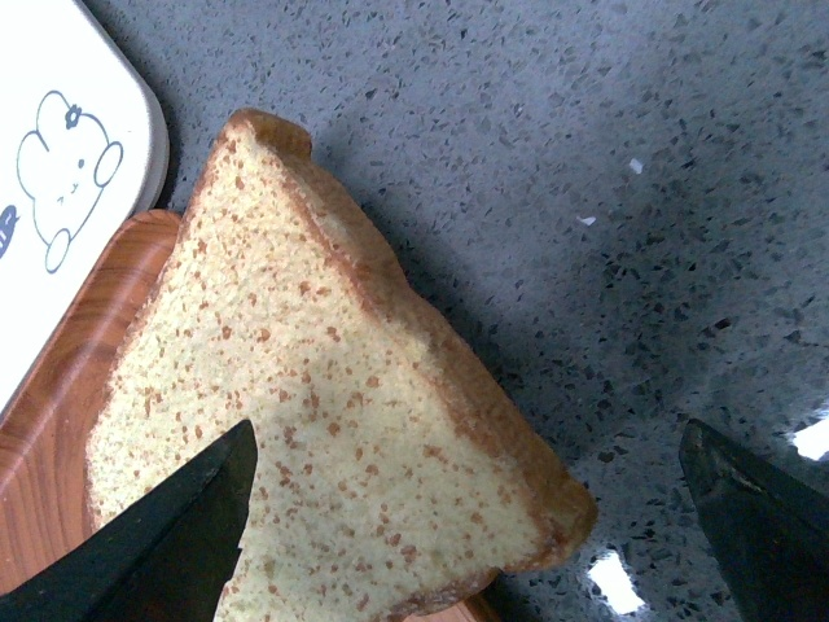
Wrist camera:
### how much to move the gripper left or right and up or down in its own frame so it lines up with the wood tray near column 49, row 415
15.8 centimetres to the left, 7.1 centimetres down.

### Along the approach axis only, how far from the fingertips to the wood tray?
8.5 centimetres.

